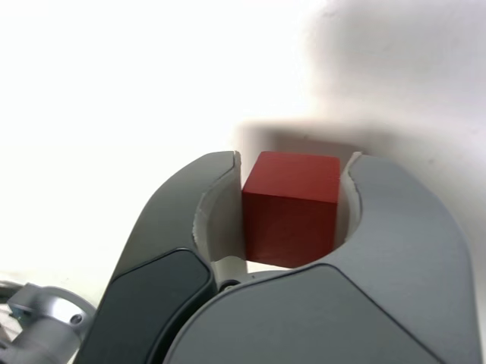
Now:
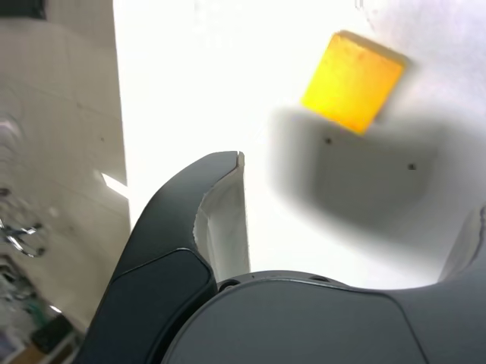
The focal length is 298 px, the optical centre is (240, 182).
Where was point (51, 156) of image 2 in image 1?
out of view
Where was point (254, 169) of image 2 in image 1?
out of view
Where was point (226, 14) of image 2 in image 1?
out of view
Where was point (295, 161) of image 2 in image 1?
out of view
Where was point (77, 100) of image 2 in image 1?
out of view
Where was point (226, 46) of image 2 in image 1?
out of view
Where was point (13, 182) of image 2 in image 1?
out of view
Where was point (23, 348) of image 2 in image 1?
out of view
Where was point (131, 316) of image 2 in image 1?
on the gripper
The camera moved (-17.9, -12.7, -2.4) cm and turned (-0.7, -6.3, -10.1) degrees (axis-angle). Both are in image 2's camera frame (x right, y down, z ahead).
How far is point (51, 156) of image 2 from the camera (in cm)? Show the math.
Same point in image 1: out of view, so can't triangulate
Depth ≈ 177.1 cm
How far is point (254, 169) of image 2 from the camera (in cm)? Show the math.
Same point in image 1: out of view, so can't triangulate
Depth ≈ 25.7 cm
